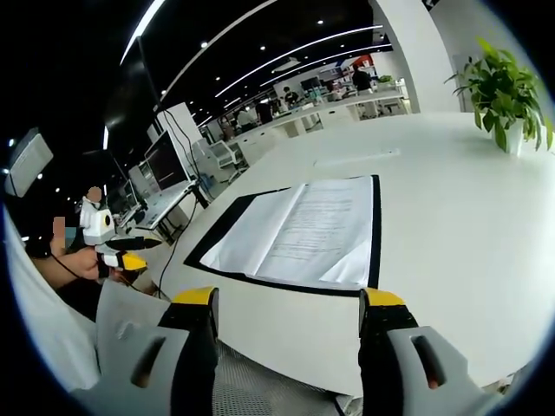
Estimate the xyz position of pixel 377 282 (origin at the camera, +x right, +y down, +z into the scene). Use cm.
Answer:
(12.3, 9.4, 20.9)

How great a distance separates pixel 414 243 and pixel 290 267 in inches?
7.95

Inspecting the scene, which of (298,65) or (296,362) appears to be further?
(298,65)

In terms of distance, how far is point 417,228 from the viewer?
0.796 ft

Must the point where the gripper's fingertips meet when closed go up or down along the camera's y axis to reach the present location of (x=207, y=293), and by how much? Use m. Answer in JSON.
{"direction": "up", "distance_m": 0.021}

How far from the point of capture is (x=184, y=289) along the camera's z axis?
36.0 cm

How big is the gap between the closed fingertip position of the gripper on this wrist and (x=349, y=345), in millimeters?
120

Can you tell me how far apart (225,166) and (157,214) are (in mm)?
3055

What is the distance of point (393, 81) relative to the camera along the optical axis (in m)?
3.342

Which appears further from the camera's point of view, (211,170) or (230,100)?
(230,100)

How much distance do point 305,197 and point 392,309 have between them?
38.7cm

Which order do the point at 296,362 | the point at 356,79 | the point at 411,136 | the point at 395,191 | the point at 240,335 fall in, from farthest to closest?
the point at 356,79, the point at 411,136, the point at 395,191, the point at 240,335, the point at 296,362

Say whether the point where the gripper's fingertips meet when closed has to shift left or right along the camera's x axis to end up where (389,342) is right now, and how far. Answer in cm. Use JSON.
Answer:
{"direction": "right", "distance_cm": 3.1}

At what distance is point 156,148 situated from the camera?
0.622m

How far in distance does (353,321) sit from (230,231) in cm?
38.7

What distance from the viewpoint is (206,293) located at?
79 millimetres

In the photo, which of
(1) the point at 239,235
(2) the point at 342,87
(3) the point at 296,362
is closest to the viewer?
(3) the point at 296,362

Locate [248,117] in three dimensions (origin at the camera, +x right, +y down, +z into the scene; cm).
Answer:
(-96.4, -249.7, 432.0)

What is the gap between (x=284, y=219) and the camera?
403mm

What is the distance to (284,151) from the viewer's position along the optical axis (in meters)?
0.963

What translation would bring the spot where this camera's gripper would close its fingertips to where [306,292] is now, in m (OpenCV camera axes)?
(0.027, 0.056, 0.123)

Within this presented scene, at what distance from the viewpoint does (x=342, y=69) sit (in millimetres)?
3682

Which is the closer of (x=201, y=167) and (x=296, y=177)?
(x=296, y=177)

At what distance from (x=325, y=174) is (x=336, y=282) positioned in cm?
37.6

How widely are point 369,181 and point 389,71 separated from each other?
22.391 feet

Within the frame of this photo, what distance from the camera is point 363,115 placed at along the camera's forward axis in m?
3.619

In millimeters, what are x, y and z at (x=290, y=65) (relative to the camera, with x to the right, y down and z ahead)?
(193, -4752, 4541)
